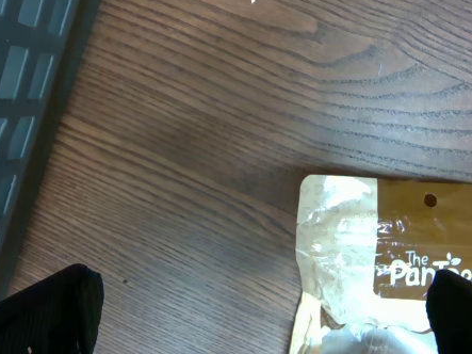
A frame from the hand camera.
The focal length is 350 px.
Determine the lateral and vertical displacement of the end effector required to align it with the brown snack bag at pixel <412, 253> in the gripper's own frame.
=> Right 8.5 cm; down 5.6 cm.
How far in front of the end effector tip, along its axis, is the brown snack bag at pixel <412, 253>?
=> Approx. 7.8 cm.
